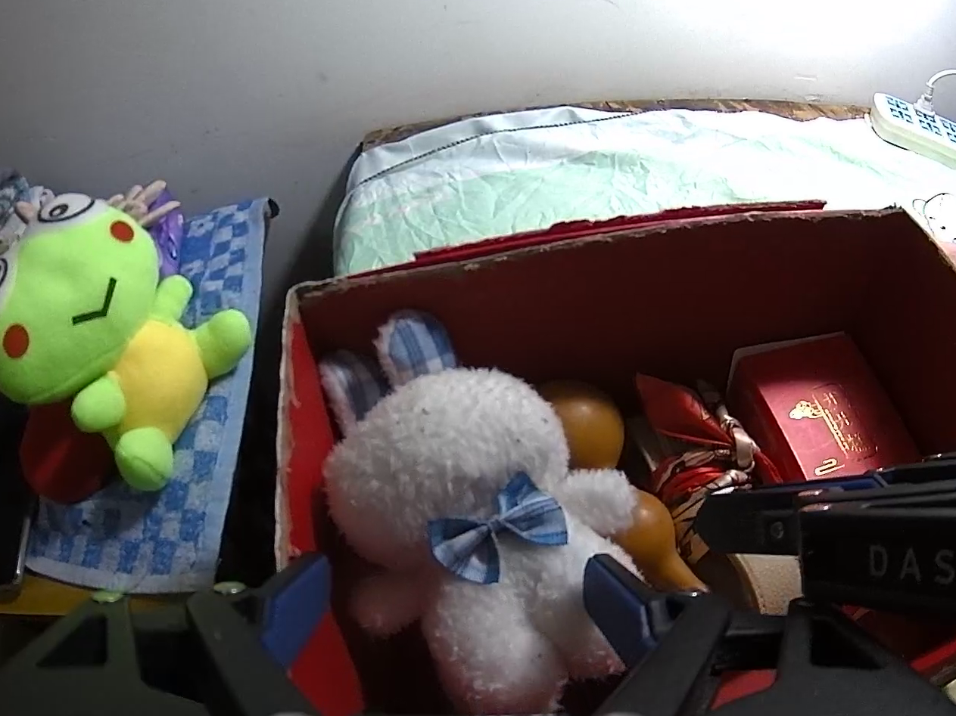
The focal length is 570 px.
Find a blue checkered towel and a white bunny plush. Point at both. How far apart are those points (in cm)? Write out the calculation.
Blue checkered towel: at (202, 469), depth ≈ 34.6 cm
White bunny plush: at (482, 454), depth ≈ 16.7 cm
Difference in the image plane ≈ 18.0 cm
Depth difference = 34.6 − 16.7 = 17.9 cm
Distance = √(difference in the image plane² + depth difference²) = √(18.0² + 17.9²) = 25.4 cm
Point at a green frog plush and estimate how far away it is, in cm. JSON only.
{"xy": [88, 325], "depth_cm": 27.4}
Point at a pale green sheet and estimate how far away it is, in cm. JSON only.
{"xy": [596, 159], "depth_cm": 46.0}
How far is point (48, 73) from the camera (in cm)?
40.9
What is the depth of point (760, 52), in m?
0.486
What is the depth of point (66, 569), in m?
0.320
